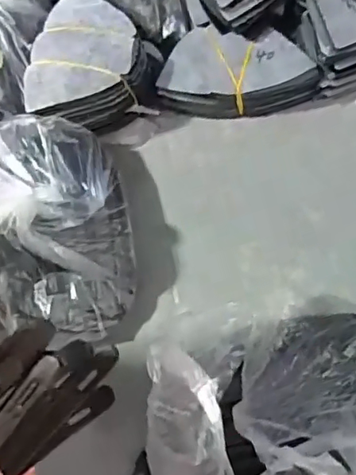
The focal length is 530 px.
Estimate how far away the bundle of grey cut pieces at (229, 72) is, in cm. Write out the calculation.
Opposite edges: (162, 70), (321, 78)
Real size: about 18.1 cm
Size in the image = sqrt((321 - 162)^2 + (78 - 70)^2) = 159 px
Distance = focal length * real size / size in the image = 530 * 18.1 / 159 = 60.3 cm
